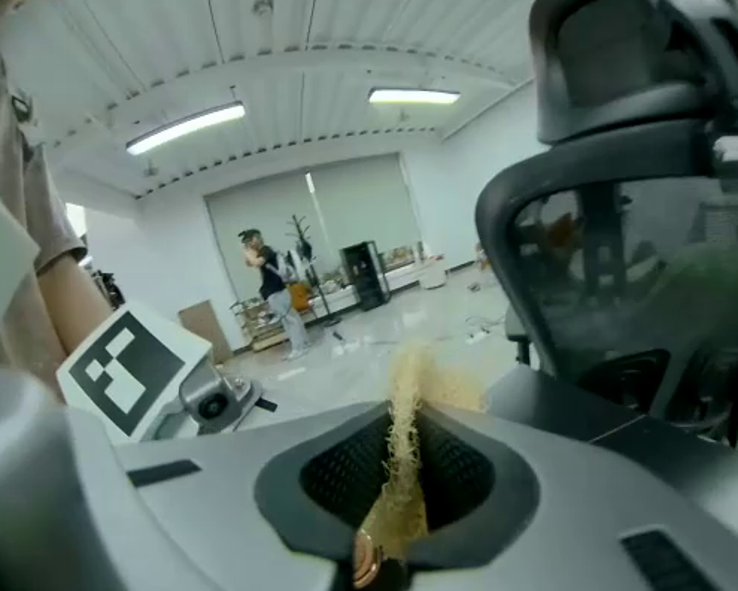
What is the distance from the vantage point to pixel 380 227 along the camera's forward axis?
12.730 ft

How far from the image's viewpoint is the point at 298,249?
10.871 ft

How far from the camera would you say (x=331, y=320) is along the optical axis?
11.535 feet

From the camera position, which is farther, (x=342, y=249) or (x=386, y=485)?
(x=342, y=249)

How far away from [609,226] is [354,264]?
3.397 m

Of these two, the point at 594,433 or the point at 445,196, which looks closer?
the point at 594,433

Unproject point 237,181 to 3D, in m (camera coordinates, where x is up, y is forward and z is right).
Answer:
(1.737, 3.148, -2.096)

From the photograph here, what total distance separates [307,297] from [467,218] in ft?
10.572

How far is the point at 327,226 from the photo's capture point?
12.073 feet

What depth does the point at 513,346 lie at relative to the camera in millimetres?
1500

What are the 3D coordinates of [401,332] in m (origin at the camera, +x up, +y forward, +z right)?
(-0.405, 2.443, 0.355)

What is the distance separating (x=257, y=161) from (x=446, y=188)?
329.3cm

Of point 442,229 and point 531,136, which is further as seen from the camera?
point 442,229

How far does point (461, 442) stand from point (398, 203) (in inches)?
166.16

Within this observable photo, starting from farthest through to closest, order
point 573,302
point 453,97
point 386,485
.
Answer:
1. point 453,97
2. point 573,302
3. point 386,485

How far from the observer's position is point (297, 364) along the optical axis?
2464mm

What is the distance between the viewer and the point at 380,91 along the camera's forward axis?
6.008 feet

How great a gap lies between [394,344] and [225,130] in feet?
10.686

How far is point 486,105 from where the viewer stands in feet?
7.931

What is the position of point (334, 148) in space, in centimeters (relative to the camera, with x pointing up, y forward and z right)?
(241.8, 338.2, -63.8)

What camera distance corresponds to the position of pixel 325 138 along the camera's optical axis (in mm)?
3254

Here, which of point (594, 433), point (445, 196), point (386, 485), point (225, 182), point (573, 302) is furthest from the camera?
point (445, 196)

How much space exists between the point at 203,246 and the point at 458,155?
4.569m
